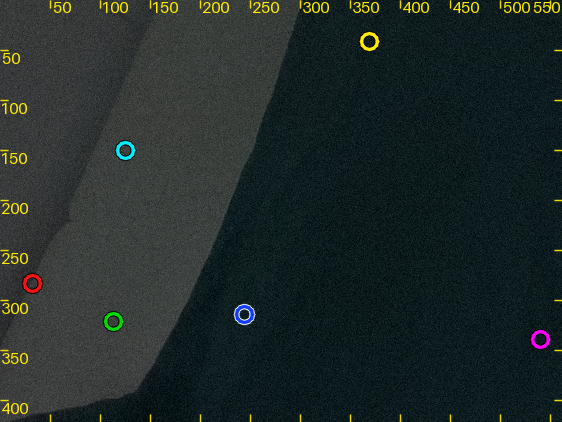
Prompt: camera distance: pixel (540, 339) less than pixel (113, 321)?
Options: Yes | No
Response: Yes

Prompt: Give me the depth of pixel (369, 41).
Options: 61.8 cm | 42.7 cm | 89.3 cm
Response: 61.8 cm

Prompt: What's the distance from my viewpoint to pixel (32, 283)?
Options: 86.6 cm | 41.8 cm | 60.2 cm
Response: 86.6 cm

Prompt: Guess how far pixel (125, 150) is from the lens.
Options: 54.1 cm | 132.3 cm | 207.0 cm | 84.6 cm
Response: 84.6 cm

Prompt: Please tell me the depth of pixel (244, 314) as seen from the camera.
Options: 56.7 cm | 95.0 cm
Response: 56.7 cm

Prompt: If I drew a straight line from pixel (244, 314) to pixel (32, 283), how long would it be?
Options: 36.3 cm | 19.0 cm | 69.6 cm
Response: 36.3 cm

